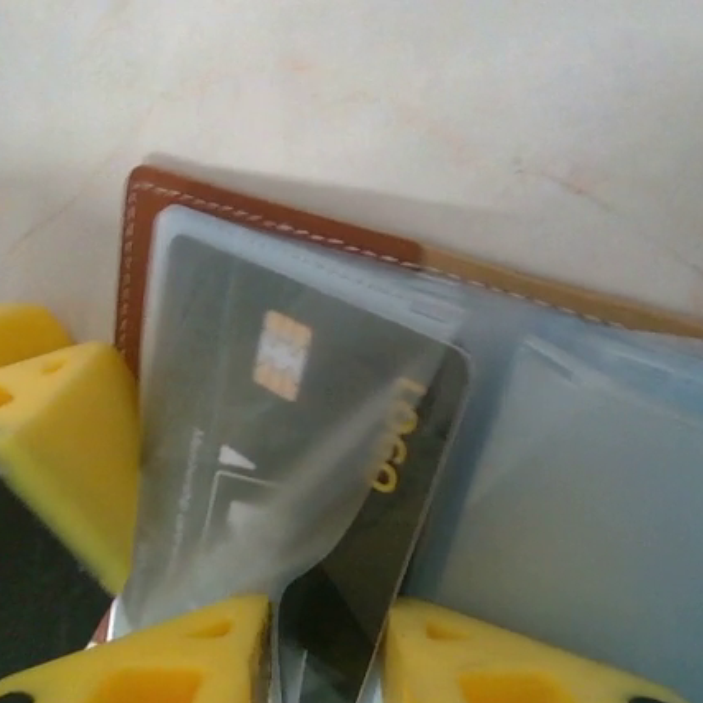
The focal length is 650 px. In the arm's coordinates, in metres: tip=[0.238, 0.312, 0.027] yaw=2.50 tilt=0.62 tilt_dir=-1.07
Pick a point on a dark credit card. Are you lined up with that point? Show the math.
Dark credit card: pixel (239, 478)
Spot straight below the gripper: (337, 617)
Gap right in the picture ≈ -0.020 m
Gap up in the picture ≈ 0.018 m
Picture right, in the arm's axes = (cos(yaw), sin(yaw)) = (cos(2.50), sin(2.50)) = (-0.801, 0.598)
Picture up, in the arm's axes = (-sin(yaw), cos(yaw)) = (-0.598, -0.801)
Move = gap right · picture right + gap up · picture up = -0.020 · (-0.801, 0.598) + 0.018 · (-0.598, -0.801) = (0.005, -0.026) m
Goal = tip + move = (0.238, 0.312) + (0.005, -0.026) = (0.243, 0.286) m
Distance to move = √(0.005² + (-0.026)²) = 0.026 m
Lined up (within 0.02 m)? 0.026 ≥ 0.02, so no
